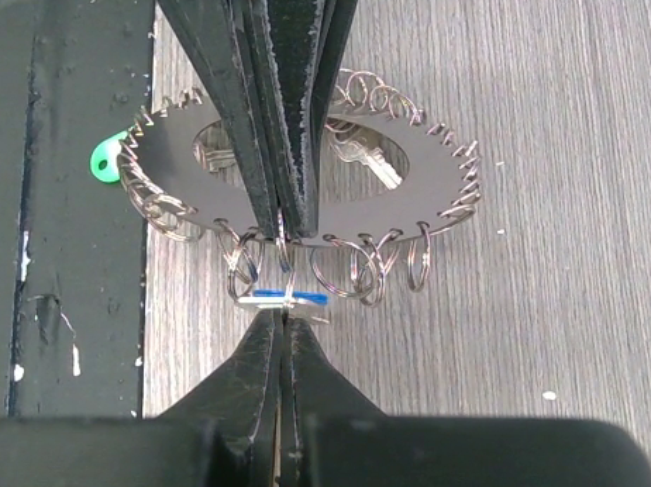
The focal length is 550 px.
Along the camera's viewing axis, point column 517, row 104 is 11 inches out.
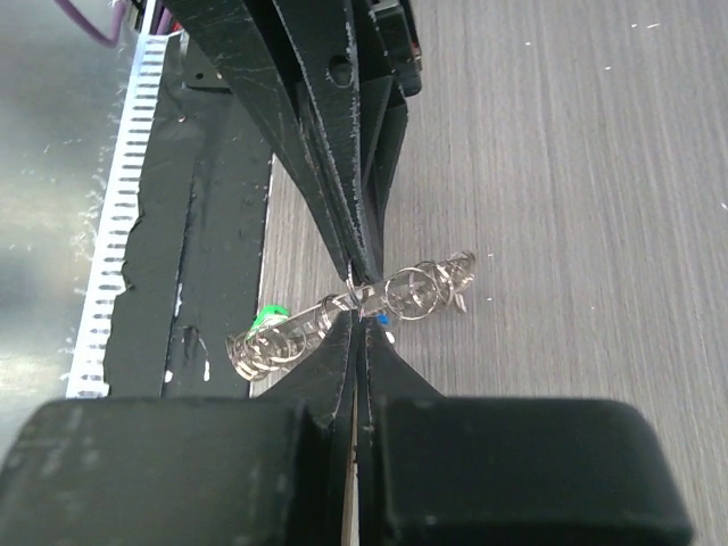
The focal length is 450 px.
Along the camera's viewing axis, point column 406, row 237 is 14 inches out.
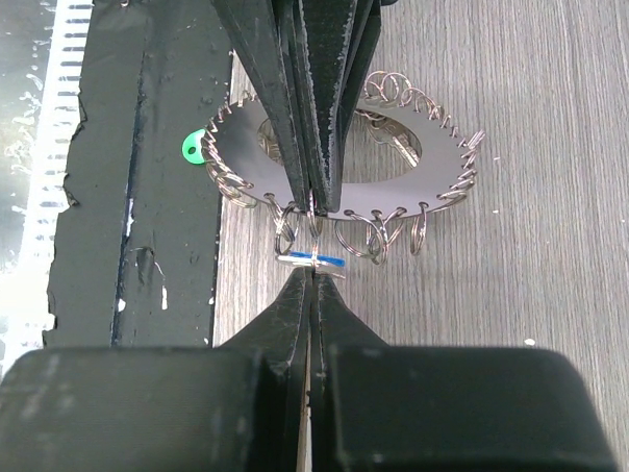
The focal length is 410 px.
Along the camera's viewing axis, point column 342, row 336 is 3 inches out.
